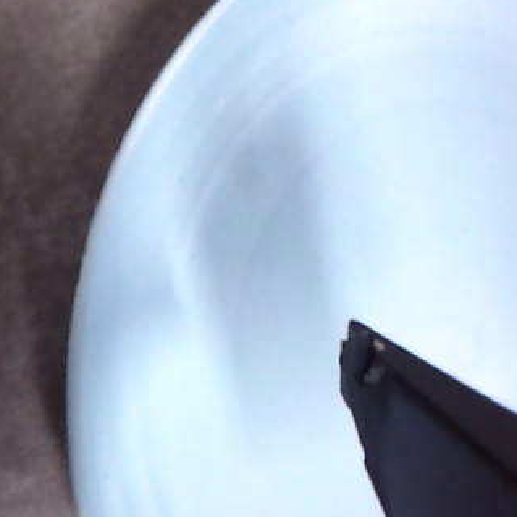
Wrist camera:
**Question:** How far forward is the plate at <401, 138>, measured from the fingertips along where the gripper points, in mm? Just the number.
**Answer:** 51

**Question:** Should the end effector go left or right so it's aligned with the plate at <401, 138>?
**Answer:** right

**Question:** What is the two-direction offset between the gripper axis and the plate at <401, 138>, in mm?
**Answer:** 56 to the right, 25 up

